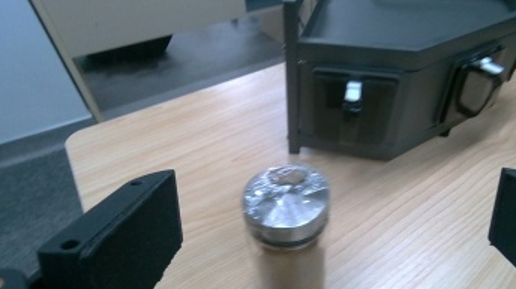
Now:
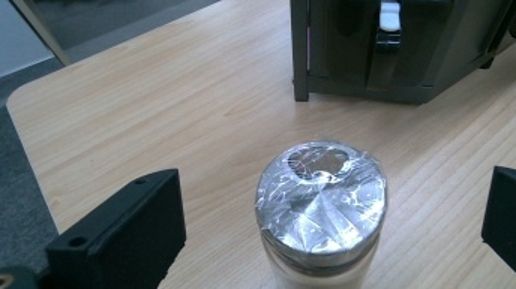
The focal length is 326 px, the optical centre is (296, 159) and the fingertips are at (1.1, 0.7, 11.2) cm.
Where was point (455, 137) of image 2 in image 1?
[414, 186]
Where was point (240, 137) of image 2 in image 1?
[242, 176]
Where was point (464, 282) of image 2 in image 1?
out of view
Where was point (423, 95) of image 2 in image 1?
[388, 151]
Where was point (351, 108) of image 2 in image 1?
[333, 161]
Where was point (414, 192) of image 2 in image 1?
[375, 225]
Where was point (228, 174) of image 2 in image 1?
[230, 203]
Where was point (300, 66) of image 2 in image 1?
[293, 126]
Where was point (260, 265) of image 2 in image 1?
[245, 272]
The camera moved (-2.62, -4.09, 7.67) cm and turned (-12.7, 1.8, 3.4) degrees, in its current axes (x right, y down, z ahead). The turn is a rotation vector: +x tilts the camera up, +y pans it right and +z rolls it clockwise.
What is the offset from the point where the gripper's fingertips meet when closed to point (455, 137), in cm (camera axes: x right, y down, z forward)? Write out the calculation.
In image 1: (414, 186)
Lens distortion: small
With the camera's turn undone = (414, 186) rotated by (12.7, -1.8, -3.4) degrees = (403, 107)
Disparity in x = 403 - 455 = -52 px
Pixels from centre = 403 - 296 = 107 px
Depth = (focal length * move right - pixels from centre * move ahead) / disparity = (326 * (-2.62) - 107 * 7.67) / (-52) = (-854.12 - 820.69) / (-52) = -1674.81 / (-52) = 32.2 cm
Right of the camera = (x - centre x) * depth / focal length = (455 - 296) * 32.2 / 326 = 15.7 cm
Down from the camera = (y - centre y) * depth / focal length = (137 - 159) * 32.2 / 326 = -2.2 cm
From the fingertips = (right, down, depth) - fingertips = (15.7, -2.2, 32.2) - (1.1, 0.7, 11.2) = (14.6, -2.9, 21.0) cm
Between the fingers? no
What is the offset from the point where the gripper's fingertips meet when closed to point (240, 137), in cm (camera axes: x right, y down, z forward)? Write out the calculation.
In image 1: (242, 176)
Lens distortion: small
With the camera's turn undone = (242, 176) rotated by (12.7, -1.8, -3.4) degrees = (230, 107)
Disparity in y = 107 - 137 = -30 px
Pixels from centre = 107 - 159 = -52 px
Depth = (focal length * move down - pixels from centre * move ahead) / disparity = (326 * (-4.09) - (-52) * 7.67) / (-30) = (-1333.34 - (-398.84)) / (-30) = -934.5 / (-30) = 31.1 cm
Right of the camera = (x - centre x) * depth / focal length = (240 - 296) * 31.1 / 326 = -5.3 cm
Down from the camera = (y - centre y) * depth / focal length = (137 - 159) * 31.1 / 326 = -2.1 cm
From the fingertips = (right, down, depth) - fingertips = (-5.3, -2.1, 31.1) - (1.1, 0.7, 11.2) = (-6.4, -2.8, 19.9) cm
Between the fingers? no
